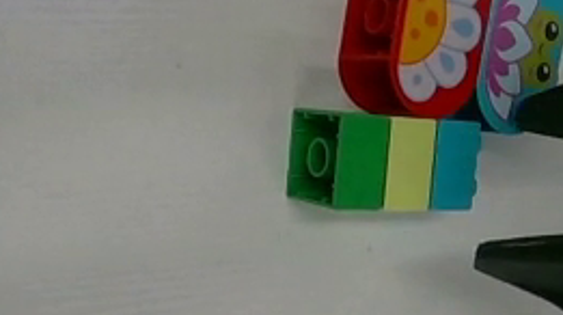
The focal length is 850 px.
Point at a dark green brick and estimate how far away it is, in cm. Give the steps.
Position in the image: (339, 147)
Edge pixels: (334, 208), (342, 113)
Size in the image = sqrt((342 - 334)^2 + (208 - 113)^2) = 95 px
Real size ≈ 3.0 cm
Distance = focal length * real size / size in the image = 850 * 3.0 / 95 = 26.8 cm
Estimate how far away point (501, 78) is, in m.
0.30
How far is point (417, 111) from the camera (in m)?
0.28
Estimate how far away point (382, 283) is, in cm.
32.9
